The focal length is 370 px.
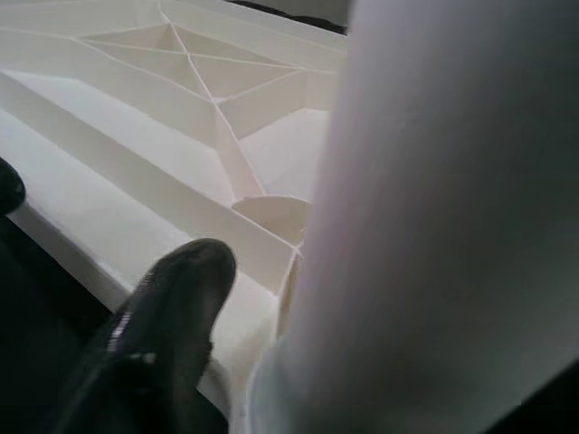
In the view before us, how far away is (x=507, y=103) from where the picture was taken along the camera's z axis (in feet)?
0.26

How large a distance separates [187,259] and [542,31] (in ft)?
0.30

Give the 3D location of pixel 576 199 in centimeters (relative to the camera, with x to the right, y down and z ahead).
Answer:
(5.8, -0.3, 7.4)

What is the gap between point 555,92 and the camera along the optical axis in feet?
0.23

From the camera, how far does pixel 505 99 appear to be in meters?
0.08

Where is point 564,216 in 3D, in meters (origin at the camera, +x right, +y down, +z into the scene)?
(0.058, 0.001, 0.077)

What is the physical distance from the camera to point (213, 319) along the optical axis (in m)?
0.08

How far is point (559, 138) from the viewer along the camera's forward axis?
0.07m

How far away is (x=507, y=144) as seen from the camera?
0.08 m

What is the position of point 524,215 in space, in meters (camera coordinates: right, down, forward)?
(0.055, 0.001, 0.086)

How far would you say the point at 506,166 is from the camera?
8.5cm

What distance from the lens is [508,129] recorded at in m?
0.08

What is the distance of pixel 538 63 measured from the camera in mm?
75
